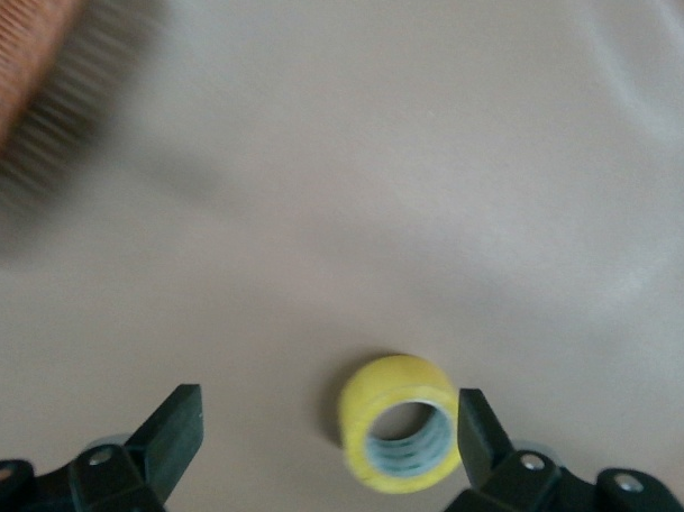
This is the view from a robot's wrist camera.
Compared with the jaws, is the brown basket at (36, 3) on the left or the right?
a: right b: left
b
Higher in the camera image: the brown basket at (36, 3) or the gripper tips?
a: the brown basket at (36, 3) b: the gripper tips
a
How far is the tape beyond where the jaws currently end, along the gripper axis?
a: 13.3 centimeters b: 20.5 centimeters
b
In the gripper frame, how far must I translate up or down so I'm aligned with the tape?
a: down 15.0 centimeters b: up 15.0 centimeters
a
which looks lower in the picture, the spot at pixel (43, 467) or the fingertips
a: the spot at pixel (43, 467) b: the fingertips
a
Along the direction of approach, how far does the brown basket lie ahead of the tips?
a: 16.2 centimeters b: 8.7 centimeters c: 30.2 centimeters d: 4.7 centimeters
b
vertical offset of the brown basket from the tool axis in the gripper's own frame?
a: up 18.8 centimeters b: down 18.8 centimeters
a
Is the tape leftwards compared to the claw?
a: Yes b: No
b
